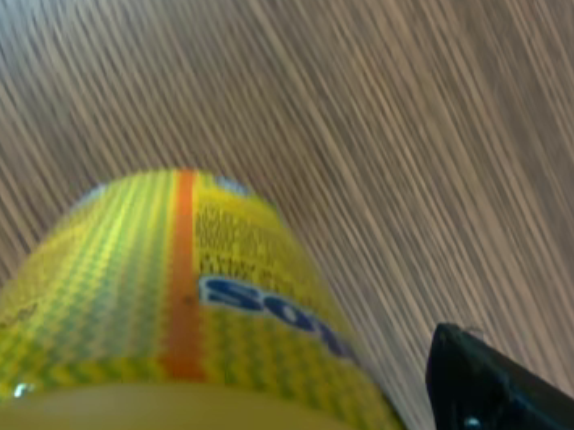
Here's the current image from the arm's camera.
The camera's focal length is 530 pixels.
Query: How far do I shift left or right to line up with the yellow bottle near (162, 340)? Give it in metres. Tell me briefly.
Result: It's 0.006m left.
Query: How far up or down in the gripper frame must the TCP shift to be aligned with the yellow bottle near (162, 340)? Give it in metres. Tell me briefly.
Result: Around 0.029m up, I think.
